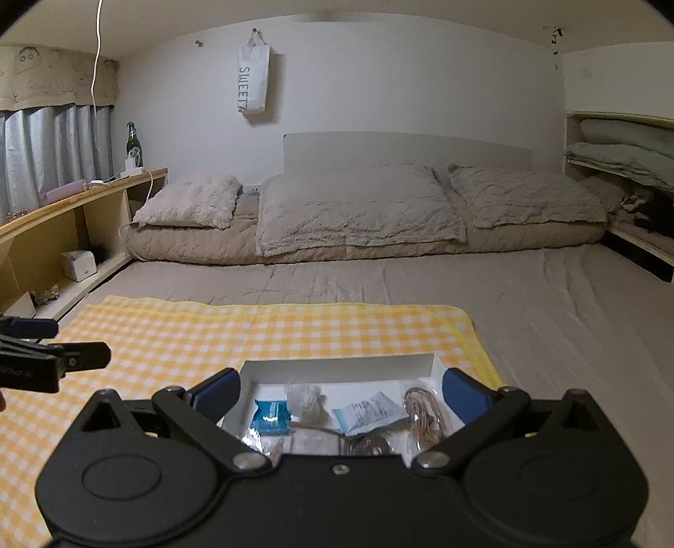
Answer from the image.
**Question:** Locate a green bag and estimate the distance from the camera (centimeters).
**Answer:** This image doesn't seem to have a green bag in it.

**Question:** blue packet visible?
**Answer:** Yep.

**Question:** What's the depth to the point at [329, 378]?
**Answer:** The distance between the lens and the point at [329, 378] is 49.9 cm.

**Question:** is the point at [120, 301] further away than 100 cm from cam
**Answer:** Nope.

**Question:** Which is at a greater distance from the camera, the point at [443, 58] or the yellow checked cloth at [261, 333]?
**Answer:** Comparing how far the point at [443, 58] and the yellow checked cloth at [261, 333] are from the camera, the farther is the point at [443, 58].

